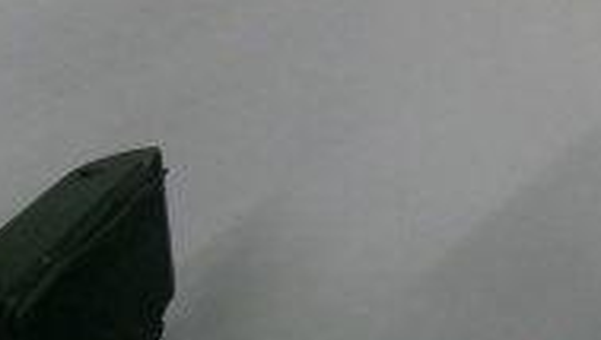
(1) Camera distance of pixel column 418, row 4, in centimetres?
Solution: 13.9 centimetres.
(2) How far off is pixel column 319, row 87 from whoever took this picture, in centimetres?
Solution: 13.2 centimetres.
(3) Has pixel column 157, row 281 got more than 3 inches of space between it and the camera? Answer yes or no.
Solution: Yes.
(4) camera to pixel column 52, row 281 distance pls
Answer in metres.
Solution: 0.069 metres.
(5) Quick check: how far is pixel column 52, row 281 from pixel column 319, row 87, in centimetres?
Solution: 7.3 centimetres.
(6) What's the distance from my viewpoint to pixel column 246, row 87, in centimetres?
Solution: 13.3 centimetres.
